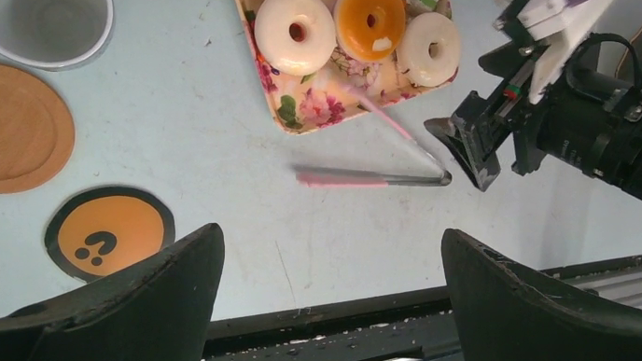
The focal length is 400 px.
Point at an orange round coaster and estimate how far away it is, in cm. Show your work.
Pixel: (5, 118)
Edge pixels: (6, 65), (6, 192)
Size in the image = 192 - 65 = 127 px
Real size ~ 8.8 cm
Distance from the camera = focal length * real size / size in the image = 400 * 8.8 / 127 = 27.7 cm
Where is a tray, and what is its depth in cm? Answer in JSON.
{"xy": [309, 104], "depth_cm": 37.3}
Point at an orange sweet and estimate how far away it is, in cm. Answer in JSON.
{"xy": [369, 19], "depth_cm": 35.6}
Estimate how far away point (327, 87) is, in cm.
37.8
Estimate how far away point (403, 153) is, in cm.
43.2
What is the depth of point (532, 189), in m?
0.534
